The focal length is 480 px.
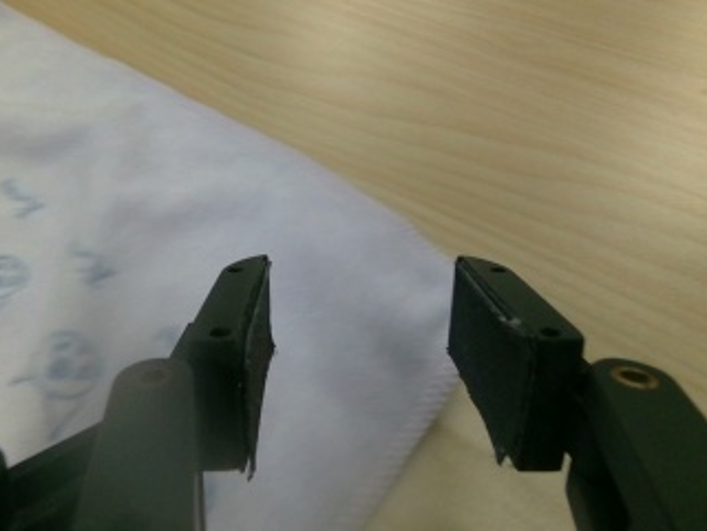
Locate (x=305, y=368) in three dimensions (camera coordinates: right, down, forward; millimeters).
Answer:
(-15, 31, 145)

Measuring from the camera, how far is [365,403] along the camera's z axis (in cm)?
13.9

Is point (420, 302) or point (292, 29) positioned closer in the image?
point (420, 302)

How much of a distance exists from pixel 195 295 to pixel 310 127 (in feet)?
0.281

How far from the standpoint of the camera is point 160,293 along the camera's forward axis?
16.0cm

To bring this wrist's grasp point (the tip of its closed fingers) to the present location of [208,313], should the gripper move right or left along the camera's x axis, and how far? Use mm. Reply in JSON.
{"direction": "left", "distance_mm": 25}

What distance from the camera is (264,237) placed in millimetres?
170

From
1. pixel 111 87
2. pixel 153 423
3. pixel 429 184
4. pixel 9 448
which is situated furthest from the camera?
pixel 111 87

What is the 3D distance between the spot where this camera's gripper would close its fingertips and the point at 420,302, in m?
0.048

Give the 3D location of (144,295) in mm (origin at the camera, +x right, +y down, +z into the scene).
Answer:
(-71, 10, 159)

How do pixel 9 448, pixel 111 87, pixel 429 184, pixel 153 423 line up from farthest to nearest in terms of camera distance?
pixel 111 87 → pixel 429 184 → pixel 9 448 → pixel 153 423

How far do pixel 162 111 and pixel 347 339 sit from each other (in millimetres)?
136

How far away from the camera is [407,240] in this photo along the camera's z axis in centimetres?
16.8

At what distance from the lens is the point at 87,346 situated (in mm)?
150

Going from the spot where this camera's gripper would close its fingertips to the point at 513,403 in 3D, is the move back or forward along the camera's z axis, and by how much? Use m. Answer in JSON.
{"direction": "back", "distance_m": 0.036}

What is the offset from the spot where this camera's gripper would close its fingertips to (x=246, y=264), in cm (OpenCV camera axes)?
(-2.3, -0.7, -1.3)

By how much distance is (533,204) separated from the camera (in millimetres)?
174

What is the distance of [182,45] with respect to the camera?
0.232 metres

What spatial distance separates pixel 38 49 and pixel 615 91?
273 millimetres

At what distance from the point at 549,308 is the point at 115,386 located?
67mm

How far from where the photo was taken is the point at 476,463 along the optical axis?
131mm

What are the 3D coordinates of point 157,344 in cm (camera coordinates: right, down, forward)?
(-6.2, 2.5, 14.9)

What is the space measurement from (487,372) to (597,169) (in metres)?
0.128

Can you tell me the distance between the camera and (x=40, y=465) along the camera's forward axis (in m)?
0.057

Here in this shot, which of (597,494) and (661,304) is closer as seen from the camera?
(597,494)

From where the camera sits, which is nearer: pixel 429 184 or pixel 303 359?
pixel 303 359
